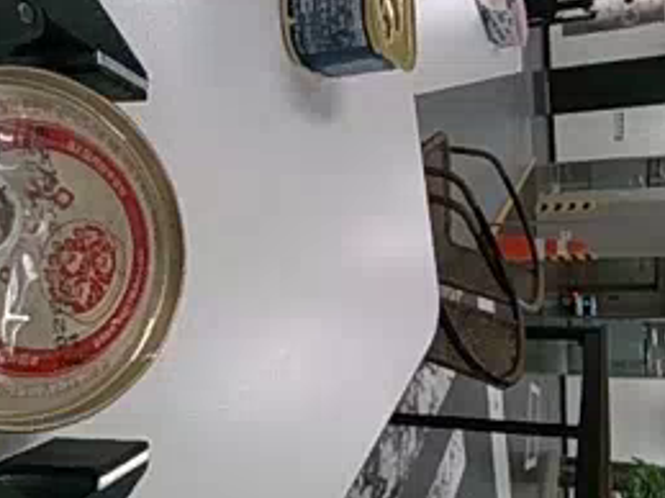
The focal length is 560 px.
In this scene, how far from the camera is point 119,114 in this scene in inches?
5.74

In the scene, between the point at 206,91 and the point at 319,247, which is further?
the point at 319,247

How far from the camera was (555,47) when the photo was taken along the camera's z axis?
7.957m

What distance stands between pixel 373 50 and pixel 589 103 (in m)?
8.733

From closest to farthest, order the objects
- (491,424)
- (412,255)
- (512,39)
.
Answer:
(412,255) < (512,39) < (491,424)

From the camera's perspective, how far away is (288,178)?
27.1 cm

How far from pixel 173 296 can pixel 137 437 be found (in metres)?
0.055

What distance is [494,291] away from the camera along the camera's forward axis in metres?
1.624

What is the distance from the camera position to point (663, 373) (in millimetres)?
7665

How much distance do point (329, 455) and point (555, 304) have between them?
9026 millimetres

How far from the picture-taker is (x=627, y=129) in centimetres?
769.9

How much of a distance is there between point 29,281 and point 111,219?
0.026 metres

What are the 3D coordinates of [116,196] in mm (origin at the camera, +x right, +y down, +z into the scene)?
(-52, -13, 145)

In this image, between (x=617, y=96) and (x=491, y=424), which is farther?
(x=617, y=96)

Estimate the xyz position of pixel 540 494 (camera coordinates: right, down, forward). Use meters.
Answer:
(1.885, 2.226, 4.777)

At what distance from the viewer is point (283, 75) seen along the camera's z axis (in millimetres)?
270

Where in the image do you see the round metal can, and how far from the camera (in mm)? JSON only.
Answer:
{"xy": [111, 263], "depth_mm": 143}

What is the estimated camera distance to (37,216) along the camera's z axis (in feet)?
0.416
